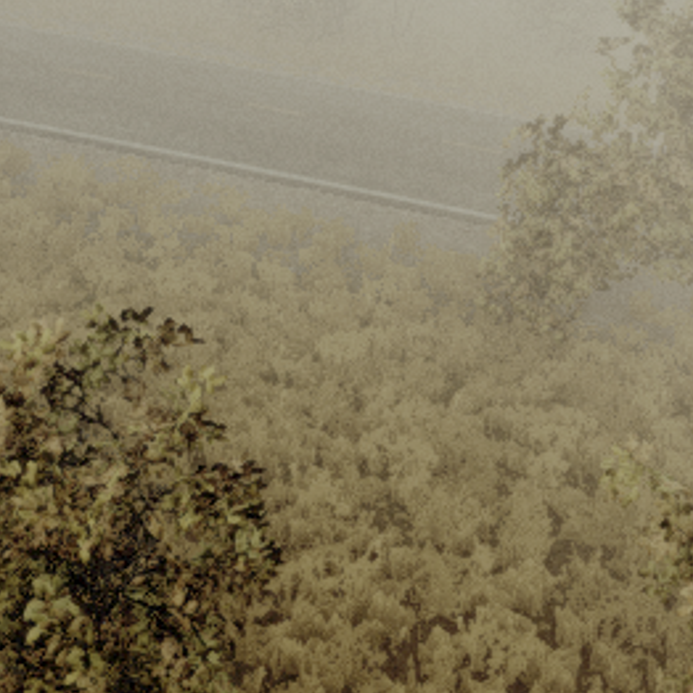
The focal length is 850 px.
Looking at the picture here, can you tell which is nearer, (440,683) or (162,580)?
(162,580)

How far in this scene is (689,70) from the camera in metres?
10.7

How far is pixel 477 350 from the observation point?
12467mm

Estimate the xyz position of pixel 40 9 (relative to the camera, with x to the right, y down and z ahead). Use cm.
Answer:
(-996, -1120, 2814)

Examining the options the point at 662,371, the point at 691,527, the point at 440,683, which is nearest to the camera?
the point at 691,527

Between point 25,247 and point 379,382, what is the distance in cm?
589

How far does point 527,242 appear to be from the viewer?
11951 millimetres

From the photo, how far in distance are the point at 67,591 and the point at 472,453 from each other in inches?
219

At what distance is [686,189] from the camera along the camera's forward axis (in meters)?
11.0

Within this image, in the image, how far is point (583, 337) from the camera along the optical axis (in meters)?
12.9

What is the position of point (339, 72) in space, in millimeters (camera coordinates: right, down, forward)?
(-189, -8376, 25119)

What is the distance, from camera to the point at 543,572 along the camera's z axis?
9.21m

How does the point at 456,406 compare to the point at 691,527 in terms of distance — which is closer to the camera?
the point at 691,527

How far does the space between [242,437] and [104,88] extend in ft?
44.7

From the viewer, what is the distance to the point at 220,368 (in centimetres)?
1186

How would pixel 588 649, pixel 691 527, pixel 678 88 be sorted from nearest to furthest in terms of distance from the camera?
1. pixel 691 527
2. pixel 588 649
3. pixel 678 88

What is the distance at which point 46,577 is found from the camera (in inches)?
208

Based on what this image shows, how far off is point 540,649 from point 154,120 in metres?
15.0

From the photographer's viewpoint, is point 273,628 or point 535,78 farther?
point 535,78

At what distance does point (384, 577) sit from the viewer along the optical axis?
362 inches

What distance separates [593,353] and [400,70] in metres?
16.3

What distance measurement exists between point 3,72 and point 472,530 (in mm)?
17473
